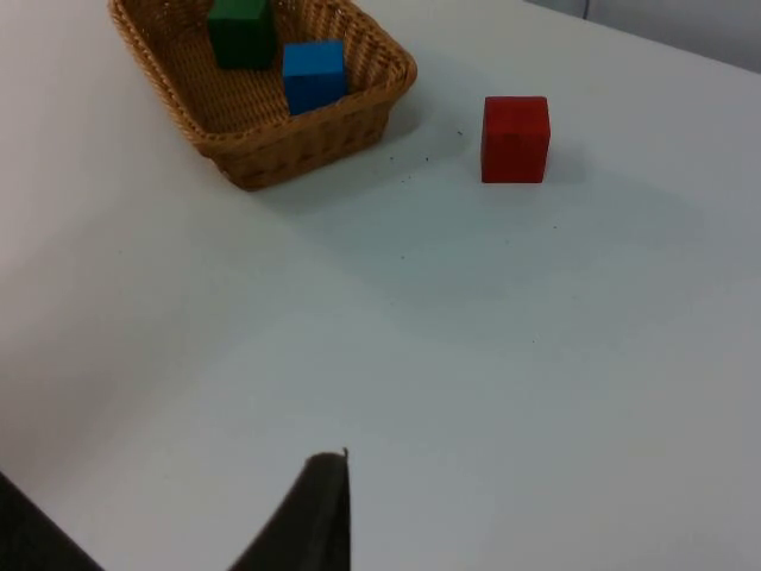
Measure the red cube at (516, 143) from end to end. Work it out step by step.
Actual size ≈ 6.6 cm
Opposite edges: (516, 98), (516, 182)
Size in the image = 182 - 98 = 84 px
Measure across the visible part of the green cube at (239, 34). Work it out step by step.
Actual size ≈ 6.1 cm
Opposite edges: (209, 34), (275, 34)
Size in the image = 275 - 209 = 66 px
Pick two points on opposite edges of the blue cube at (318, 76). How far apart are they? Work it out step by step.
Actual size ≈ 5.0 cm
Opposite edges: (283, 80), (343, 74)
Size in the image = sqrt((343 - 283)^2 + (80 - 74)^2) = 60 px
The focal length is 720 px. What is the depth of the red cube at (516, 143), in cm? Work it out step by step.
Distance = focal length * actual size / size in the image = 720 * 6.6 / 84 = 56.6 cm
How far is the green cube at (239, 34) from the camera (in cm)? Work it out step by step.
Distance = focal length * actual size / size in the image = 720 * 6.1 / 66 = 66.5 cm
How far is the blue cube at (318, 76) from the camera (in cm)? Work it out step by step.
Distance = focal length * actual size / size in the image = 720 * 5.0 / 60 = 60.0 cm
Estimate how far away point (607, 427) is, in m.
0.442
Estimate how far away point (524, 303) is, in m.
0.508
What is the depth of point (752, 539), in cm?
39.4
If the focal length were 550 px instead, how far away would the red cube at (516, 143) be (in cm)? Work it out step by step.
Distance = focal length * actual size / size in the image = 550 * 6.6 / 84 = 43.2 cm
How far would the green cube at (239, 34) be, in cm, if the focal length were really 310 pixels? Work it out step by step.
Distance = focal length * actual size / size in the image = 310 * 6.1 / 66 = 28.7 cm
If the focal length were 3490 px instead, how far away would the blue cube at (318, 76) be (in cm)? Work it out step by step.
Distance = focal length * actual size / size in the image = 3490 * 5.0 / 60 = 290.8 cm
